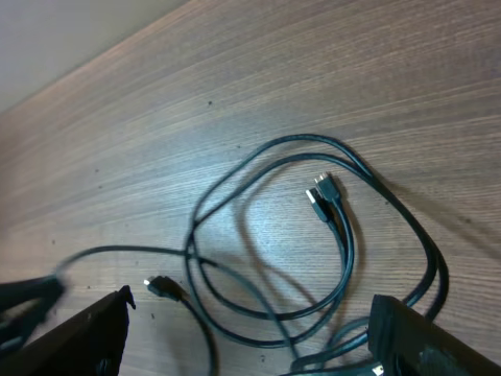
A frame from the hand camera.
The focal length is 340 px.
**How much left-right adjustment before the fingers are lined up with the small plug at (163, 286)?**
left 106 millimetres

**In the direction the fingers point, how far is the small plug at (163, 286) ahead of the jaws?**
236 millimetres

